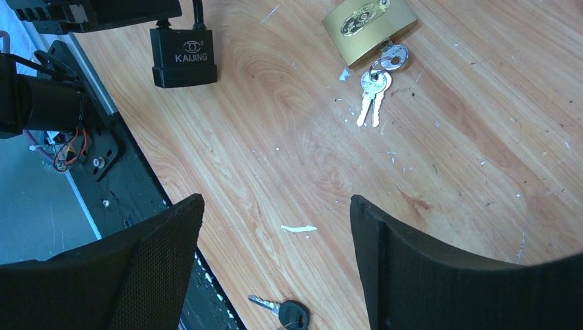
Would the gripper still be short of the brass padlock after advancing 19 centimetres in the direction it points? no
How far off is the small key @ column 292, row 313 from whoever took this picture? Close to 26.1 centimetres.
